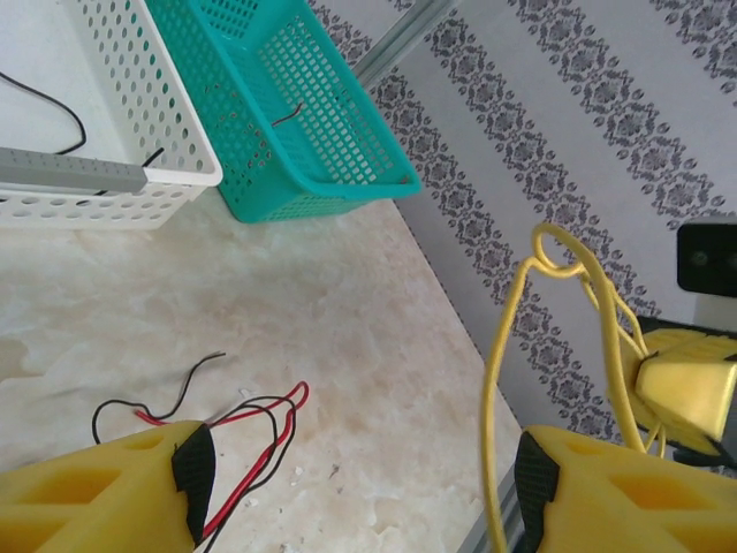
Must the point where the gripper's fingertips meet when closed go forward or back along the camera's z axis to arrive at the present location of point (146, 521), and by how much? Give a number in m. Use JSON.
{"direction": "back", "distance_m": 0.026}

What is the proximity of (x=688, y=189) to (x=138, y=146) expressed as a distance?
26.16 inches

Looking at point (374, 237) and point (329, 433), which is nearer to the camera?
point (329, 433)

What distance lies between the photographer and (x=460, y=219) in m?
0.779

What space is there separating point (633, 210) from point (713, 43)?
0.222m

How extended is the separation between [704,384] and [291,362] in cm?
29.7

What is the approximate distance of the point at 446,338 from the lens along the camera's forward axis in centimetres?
64.3

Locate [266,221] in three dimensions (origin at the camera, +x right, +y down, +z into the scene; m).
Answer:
(-0.096, -0.060, 0.461)

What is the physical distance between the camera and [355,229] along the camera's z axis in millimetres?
611

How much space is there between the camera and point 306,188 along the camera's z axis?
365mm

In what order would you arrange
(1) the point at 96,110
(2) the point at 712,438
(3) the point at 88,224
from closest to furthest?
(2) the point at 712,438
(3) the point at 88,224
(1) the point at 96,110

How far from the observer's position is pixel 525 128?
27.90 inches

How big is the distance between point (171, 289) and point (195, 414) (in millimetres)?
98

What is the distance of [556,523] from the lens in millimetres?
76

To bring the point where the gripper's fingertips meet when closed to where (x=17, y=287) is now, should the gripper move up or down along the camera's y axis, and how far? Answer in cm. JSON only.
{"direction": "up", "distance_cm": 3.0}

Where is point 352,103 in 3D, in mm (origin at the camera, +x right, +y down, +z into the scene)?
(-10, -232, 591)

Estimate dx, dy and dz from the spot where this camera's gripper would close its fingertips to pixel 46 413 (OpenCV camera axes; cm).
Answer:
(-17.4, 3.9, 15.2)

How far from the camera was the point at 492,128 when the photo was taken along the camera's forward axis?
2.419 feet

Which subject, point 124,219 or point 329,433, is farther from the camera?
point 329,433

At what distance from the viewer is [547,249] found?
0.703 meters

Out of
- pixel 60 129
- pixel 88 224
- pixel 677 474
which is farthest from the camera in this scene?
pixel 60 129

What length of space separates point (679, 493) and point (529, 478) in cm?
2.6

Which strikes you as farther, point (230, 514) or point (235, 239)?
point (235, 239)

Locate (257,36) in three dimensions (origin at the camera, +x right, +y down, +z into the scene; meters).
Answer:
(-0.143, -0.338, 0.622)

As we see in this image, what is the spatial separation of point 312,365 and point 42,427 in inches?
8.59

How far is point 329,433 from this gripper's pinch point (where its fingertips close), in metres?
0.314

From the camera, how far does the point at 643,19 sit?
612mm
